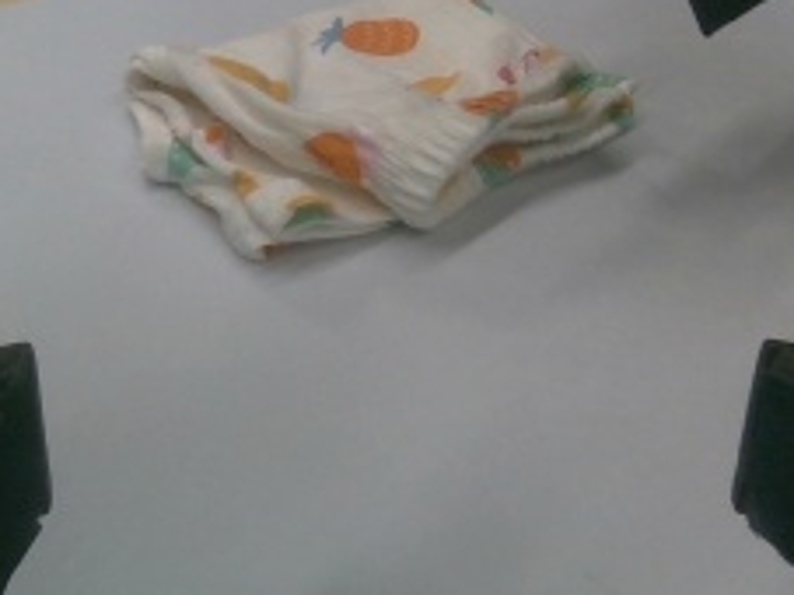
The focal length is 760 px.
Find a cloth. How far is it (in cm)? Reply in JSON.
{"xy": [334, 124], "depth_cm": 22.2}
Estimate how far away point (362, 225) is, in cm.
22.4
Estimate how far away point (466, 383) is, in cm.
18.9
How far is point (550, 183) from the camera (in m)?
0.251
